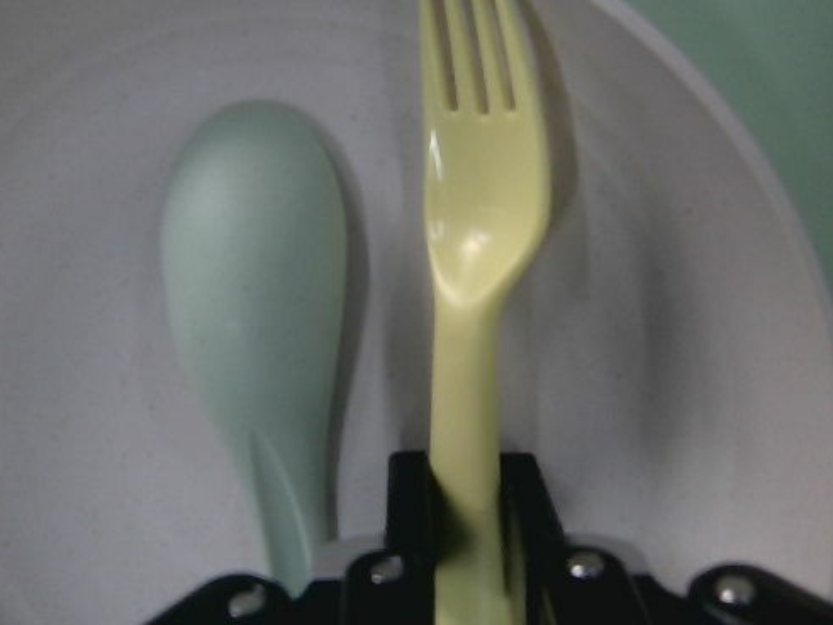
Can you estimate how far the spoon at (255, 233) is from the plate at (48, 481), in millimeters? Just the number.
74
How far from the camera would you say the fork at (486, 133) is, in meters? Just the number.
0.14
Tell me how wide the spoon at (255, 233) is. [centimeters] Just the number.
3
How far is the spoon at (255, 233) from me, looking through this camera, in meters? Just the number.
0.14
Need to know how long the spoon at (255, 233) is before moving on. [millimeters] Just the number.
79
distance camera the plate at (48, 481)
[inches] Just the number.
7
